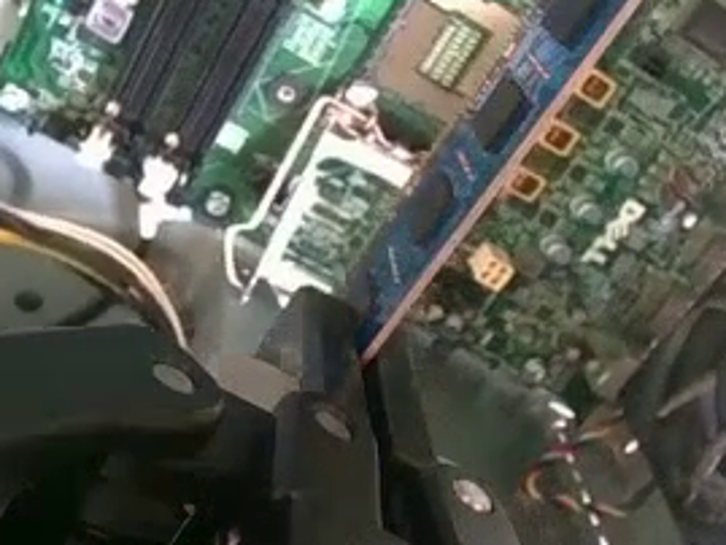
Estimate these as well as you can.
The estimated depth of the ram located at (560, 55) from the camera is 14.4 centimeters.
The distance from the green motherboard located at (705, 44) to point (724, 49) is 0.7 centimeters.
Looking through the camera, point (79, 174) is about 35.8 centimeters away.
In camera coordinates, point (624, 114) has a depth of 35.5 centimeters.
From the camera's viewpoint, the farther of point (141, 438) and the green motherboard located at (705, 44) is the green motherboard located at (705, 44).
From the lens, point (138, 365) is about 10.5 centimeters away.
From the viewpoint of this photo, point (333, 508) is 9.6 centimeters away.
